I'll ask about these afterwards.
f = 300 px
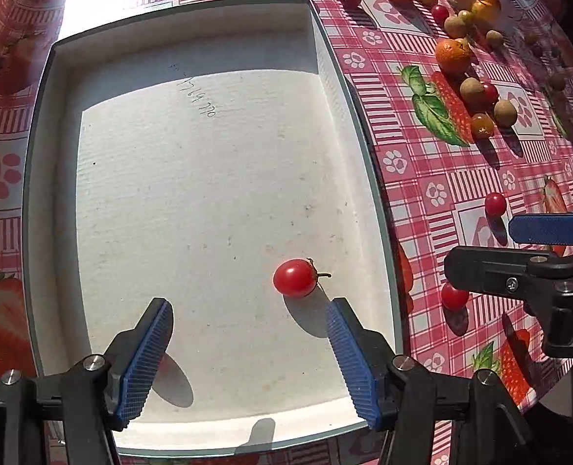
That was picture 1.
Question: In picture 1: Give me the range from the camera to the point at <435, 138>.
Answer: It's roughly 21.4 cm from the lens.

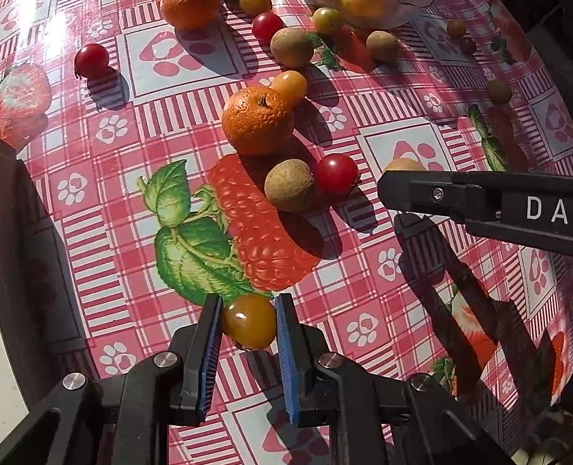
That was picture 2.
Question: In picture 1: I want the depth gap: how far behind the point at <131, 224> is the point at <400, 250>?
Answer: About 2.6 cm.

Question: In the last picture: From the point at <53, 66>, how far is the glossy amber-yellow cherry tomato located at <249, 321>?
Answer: It comes to 20.4 cm.

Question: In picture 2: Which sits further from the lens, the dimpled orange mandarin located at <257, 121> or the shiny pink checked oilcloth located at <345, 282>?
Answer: The shiny pink checked oilcloth is deeper.

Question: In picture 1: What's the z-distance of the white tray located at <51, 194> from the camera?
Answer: It's about 15.9 cm away.

